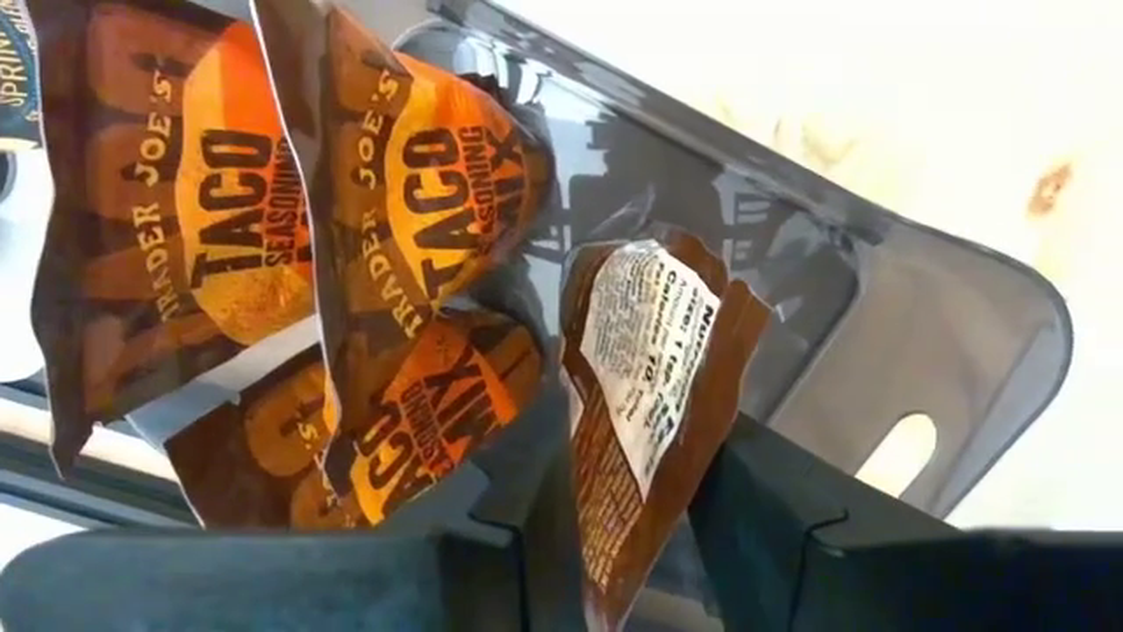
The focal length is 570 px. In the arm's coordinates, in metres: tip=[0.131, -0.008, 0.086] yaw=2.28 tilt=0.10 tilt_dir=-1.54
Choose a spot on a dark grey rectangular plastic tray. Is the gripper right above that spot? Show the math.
Dark grey rectangular plastic tray: pixel (913, 334)
Going straight down, the gripper lands at: (616, 296)
Offset right in the image ≈ 0.104 m
Offset up in the image ≈ -0.011 m
Image right, in the arm's axes = (cos(yaw), sin(yaw)) = (cos(2.28), sin(2.28)) = (-0.651, 0.759)
Image up, in the arm's axes = (-sin(yaw), cos(yaw)) = (-0.759, -0.651)
Move = offset right * image right + offset up * image up = 0.104 * (-0.651, 0.759) + (-0.011) * (-0.759, -0.651) = (-0.059, 0.086) m
Target = tip + move = (0.131, -0.008) + (-0.059, 0.086) = (0.072, 0.078) m
Distance to move = sqrt((-0.059)^2 + 0.086^2) = 0.104 m
Lined up (within 0.02 m)? 0.104 >= 0.02, so no
